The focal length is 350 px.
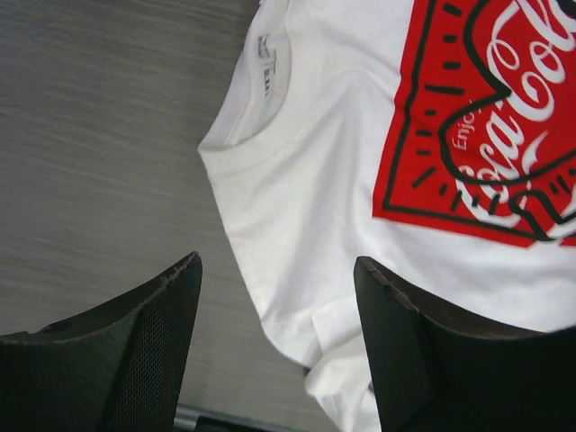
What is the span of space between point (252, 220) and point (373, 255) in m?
0.12

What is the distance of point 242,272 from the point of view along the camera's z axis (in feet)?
1.13

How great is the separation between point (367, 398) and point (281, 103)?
316 millimetres

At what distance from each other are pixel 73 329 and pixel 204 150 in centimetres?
26.1

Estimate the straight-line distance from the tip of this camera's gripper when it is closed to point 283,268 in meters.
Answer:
0.20

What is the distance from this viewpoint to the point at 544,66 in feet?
0.95

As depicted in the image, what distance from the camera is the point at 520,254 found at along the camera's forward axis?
1.087ft

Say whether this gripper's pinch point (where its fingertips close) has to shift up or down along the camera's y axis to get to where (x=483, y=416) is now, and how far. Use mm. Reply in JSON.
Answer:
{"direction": "down", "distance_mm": 16}

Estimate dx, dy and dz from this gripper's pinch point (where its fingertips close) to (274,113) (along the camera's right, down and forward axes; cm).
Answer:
(-0.9, -10.9, 15.7)

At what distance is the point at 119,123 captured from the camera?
1.028 feet

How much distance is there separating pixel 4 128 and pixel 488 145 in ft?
1.43

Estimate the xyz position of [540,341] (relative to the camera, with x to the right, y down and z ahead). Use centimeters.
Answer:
(3.2, 1.6, 4.4)

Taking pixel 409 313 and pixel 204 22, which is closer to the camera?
pixel 409 313

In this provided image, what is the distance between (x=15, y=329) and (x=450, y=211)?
1.506ft

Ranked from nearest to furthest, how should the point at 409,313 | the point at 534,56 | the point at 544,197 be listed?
the point at 409,313, the point at 534,56, the point at 544,197

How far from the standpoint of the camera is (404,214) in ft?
1.07

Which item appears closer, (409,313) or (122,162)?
(409,313)

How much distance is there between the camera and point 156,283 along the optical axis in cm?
10.7

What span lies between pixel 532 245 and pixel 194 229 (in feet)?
1.04

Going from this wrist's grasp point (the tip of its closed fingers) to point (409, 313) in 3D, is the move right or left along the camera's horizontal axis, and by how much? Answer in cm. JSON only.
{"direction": "right", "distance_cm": 3.3}

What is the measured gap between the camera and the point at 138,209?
0.33m

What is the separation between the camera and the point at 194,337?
1.203 feet

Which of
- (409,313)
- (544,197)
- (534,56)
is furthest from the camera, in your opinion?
(544,197)

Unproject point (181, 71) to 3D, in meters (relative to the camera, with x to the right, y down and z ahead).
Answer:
(-0.092, -0.125, 0.301)

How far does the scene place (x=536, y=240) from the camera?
32.7 cm

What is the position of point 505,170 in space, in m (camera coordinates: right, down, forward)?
(0.193, -0.042, 0.312)
